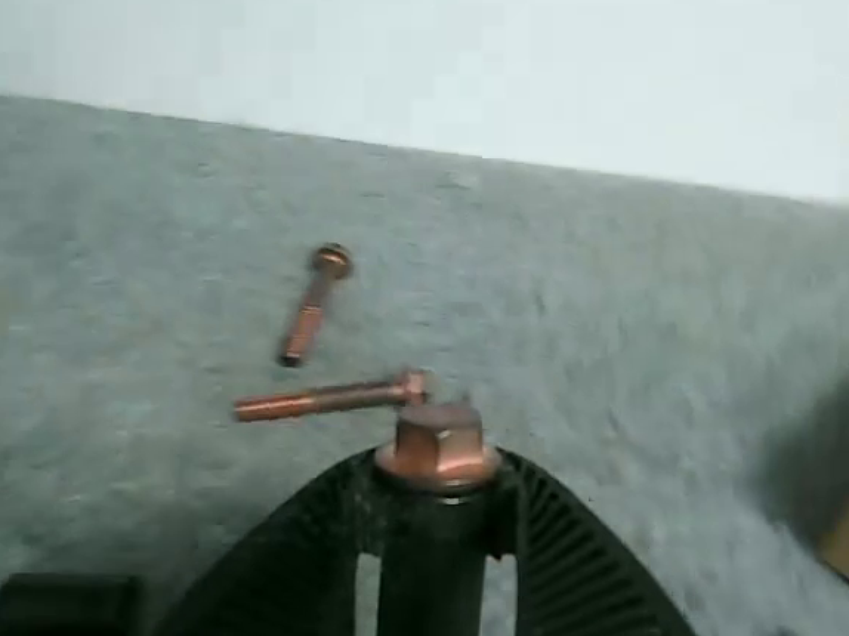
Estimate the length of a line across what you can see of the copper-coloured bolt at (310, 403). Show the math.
True span: about 7.8 cm
Endpoints: (236, 416), (428, 384)
Apparent span = sqrt((428 - 236)^2 + (416 - 384)^2) = 195 px
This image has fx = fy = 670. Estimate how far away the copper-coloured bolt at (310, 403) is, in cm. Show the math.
Depth = focal length * true span / apparent span = 670 * 7.8 / 195 = 26.8 cm
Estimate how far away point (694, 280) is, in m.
0.38
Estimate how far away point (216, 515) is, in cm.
22.8
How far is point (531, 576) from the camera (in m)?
0.09
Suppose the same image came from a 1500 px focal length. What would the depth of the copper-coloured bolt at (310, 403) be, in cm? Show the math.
Depth = focal length * true span / apparent span = 1500 * 7.8 / 195 = 60.0 cm
